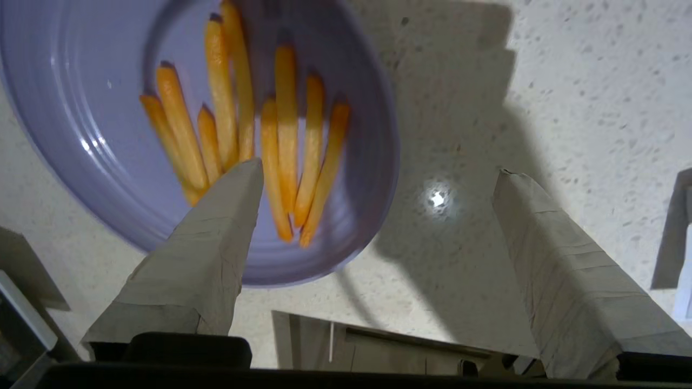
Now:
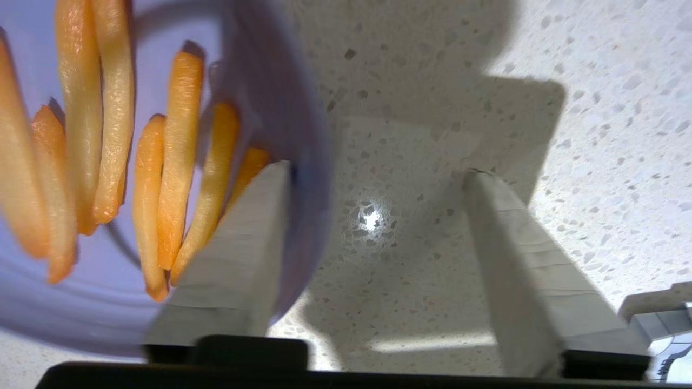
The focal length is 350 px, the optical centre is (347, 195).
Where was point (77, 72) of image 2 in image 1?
[226, 77]
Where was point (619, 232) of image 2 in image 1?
[655, 114]
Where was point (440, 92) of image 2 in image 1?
[477, 32]
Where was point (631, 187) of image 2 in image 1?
[657, 72]
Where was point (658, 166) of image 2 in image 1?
[678, 48]
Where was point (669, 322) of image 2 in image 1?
out of view
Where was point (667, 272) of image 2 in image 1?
out of view
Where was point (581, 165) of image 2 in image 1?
[607, 64]
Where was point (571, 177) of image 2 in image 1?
[600, 76]
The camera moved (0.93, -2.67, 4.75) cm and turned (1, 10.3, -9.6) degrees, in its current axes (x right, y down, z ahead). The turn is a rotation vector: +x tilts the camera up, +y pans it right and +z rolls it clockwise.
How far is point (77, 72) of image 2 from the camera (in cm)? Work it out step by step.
Same point in image 1: (226, 77)
Lens distortion: small
Corrected for the turn = (226, 77) rotated by (-1, -10.3, 9.6) degrees = (175, 50)
Shift in x = 175 − 77 = 98 px
Pixels from centre = 175 − 347 = -172 px
Depth = (focal length × move right − pixels from centre × move ahead) / shift = (350 × 0.93 − (-172) × 4.75) / 98 = (325.5 − (-817)) / 98 = 1142.5 / 98 = 11.7 cm
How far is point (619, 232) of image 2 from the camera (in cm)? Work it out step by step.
Same point in image 1: (655, 114)
Lens distortion: small
Corrected for the turn = (655, 114) rotated by (-1, -10.3, 9.6) degrees = (564, 171)
Shift in y = 171 − 232 = -61 px
Pixels from centre = 171 − 195 = -24 px
Depth = (focal length × move down − pixels from centre × move ahead) / shift = (350 × (-2.67) − (-24) × 4.75) / (-61) = (-934.5 − (-114)) / (-61) = -820.5 / (-61) = 13.5 cm
